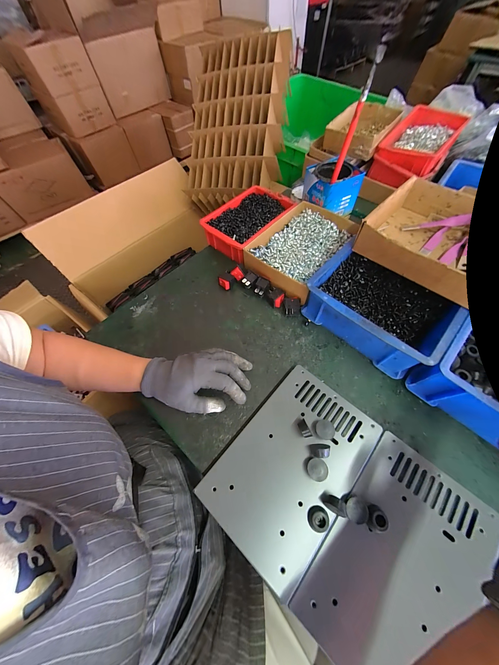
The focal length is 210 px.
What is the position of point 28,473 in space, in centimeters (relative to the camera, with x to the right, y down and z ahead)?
(-17.4, 11.1, 16.9)

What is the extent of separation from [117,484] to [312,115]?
158.5 centimetres

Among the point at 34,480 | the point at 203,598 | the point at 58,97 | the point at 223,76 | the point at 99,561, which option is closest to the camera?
the point at 99,561

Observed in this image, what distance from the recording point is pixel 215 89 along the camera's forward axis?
0.746 metres

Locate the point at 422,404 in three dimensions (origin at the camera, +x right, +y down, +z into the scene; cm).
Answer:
(26.6, 11.1, 32.9)

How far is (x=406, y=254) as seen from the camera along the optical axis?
0.315 meters

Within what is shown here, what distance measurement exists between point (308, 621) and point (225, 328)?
375 mm

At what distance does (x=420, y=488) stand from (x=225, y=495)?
0.807ft

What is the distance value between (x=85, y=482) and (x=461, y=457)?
46.0 centimetres

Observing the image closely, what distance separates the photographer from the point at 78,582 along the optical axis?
13.1 cm

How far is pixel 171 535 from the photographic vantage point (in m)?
0.283

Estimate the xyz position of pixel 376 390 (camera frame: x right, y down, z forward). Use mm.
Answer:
(204, 94, 344)

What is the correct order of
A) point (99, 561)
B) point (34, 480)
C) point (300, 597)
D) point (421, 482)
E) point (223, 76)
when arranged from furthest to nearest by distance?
point (223, 76) > point (421, 482) > point (300, 597) > point (34, 480) > point (99, 561)

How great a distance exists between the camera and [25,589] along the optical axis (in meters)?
0.129

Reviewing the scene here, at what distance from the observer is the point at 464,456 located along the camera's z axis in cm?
29.9

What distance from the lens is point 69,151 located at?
5.648 feet

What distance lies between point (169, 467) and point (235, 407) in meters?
0.141

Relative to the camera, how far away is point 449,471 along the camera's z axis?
0.290 m

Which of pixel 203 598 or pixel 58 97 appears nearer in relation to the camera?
pixel 203 598

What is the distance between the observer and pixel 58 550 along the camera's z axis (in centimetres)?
16.1

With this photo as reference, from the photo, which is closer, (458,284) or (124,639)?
(124,639)

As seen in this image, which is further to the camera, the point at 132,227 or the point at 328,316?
the point at 132,227

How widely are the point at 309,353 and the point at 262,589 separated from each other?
40.9 cm
